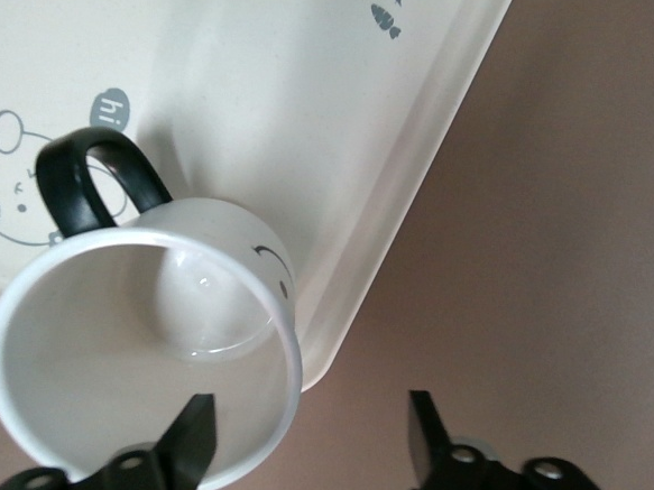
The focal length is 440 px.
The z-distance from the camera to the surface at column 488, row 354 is 24.0 cm.
